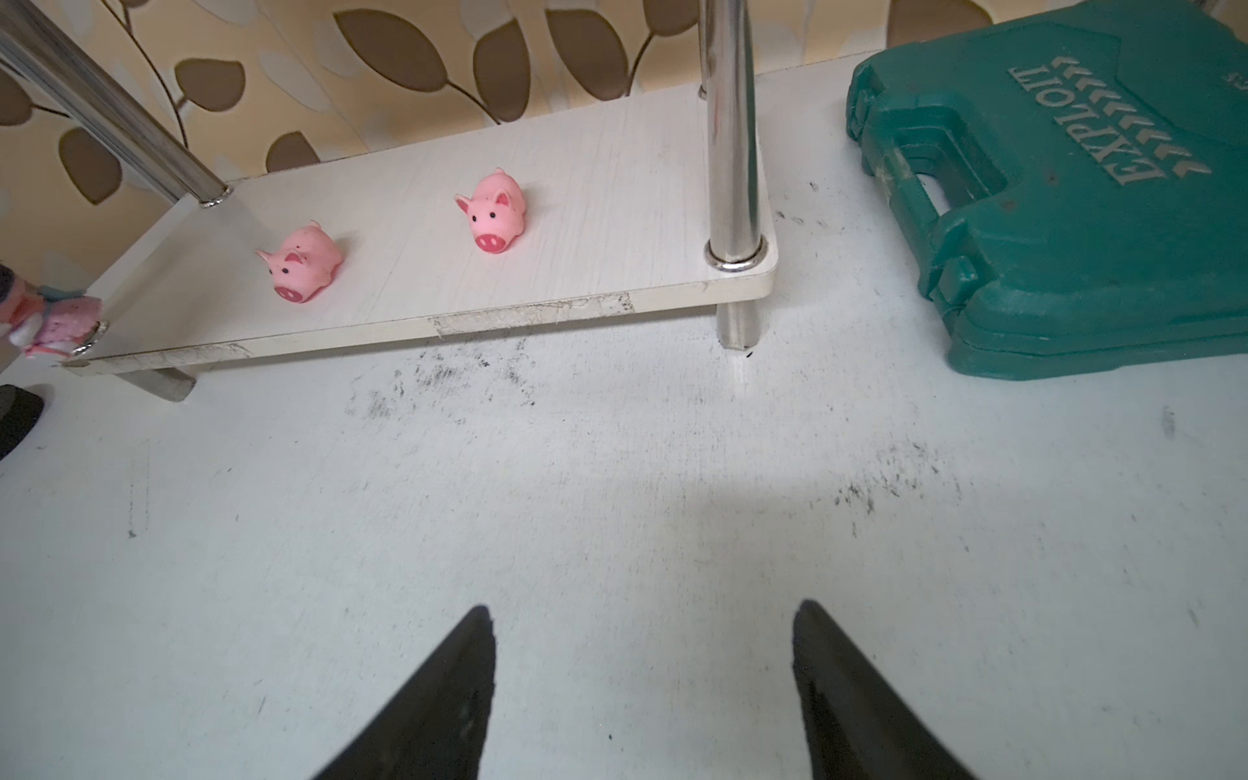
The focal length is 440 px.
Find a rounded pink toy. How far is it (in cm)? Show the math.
Pixel: (496, 207)
Endpoints: (470, 224), (523, 198)
Apparent span = √((523 - 470)² + (224 - 198)²) = 59 px
Physical span ≈ 3.6 cm
Depth = focal length · physical span / apparent span = 440 · 3.6 / 59 = 26.8 cm
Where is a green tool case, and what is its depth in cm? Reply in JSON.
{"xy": [1072, 117], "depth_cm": 23.0}
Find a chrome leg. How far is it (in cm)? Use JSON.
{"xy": [166, 383], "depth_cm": 37.2}
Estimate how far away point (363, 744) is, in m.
0.061
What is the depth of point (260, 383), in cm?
37.5
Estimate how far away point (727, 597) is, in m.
0.202
